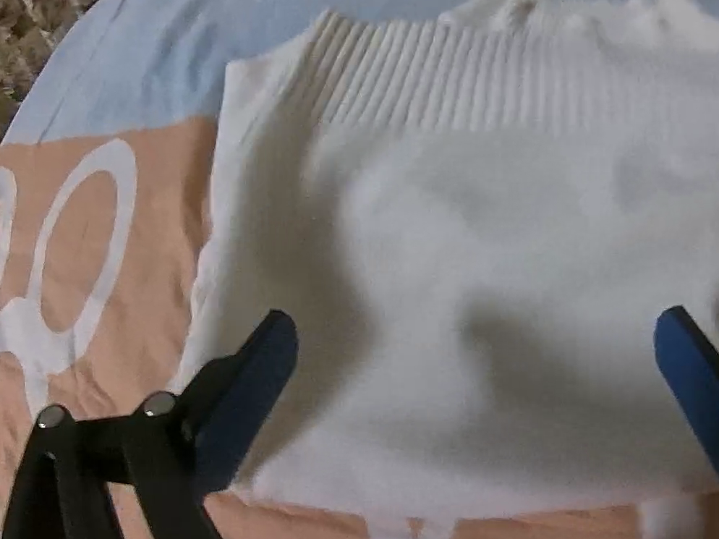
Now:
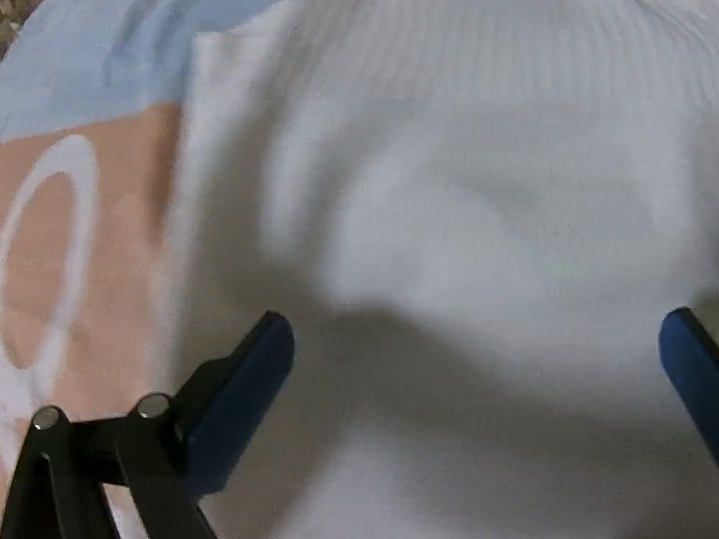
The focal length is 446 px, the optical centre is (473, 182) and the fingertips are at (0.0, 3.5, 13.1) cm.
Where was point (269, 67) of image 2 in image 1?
[290, 91]
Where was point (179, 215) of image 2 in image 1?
[213, 208]
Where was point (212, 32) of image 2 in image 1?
[240, 60]
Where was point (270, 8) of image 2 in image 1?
[291, 40]
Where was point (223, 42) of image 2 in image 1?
[250, 68]
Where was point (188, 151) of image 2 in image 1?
[220, 158]
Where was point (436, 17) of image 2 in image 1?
[428, 54]
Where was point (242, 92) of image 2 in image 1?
[266, 112]
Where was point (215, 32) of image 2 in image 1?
[242, 60]
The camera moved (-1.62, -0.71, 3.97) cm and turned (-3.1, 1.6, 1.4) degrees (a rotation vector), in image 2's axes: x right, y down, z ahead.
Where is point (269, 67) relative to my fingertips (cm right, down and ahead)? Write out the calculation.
In image 1: (290, 91)
Lens distortion: too large to triangulate
Depth by eye: about 18.1 cm
Right of the camera: about -9.2 cm
Down from the camera: about -5.2 cm
From the fingertips = (right, down, depth) - fingertips = (-9.2, -5.2, 18.1) - (0.0, 3.5, 13.1) = (-9.2, -8.7, 5.0) cm
Would closing now pinch that exact spot? no
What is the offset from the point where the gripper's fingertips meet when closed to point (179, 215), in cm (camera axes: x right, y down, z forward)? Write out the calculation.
In image 1: (213, 208)
Lens distortion: large, but it has little effect on this depth
With the camera's turn undone = (213, 208) rotated by (3.1, -1.6, -1.4) degrees = (197, 191)
Parallax in y = 191 - 215 = -24 px
Pixels from centre = 191 - 182 = 9 px
Depth = (focal length * move down - pixels from centre * move ahead) / parallax = (446 * (-0.71) - 9 * 3.97) / (-24) = (-316.66 - 35.73) / (-24) = -352.39 / (-24) = 14.7 cm
Right of the camera: about -11.5 cm
Down from the camera: about 1.3 cm
From the fingertips = (right, down, depth) - fingertips = (-11.5, 1.3, 14.7) - (0.0, 3.5, 13.1) = (-11.5, -2.2, 1.6) cm
Would closing now pinch that exact spot? no
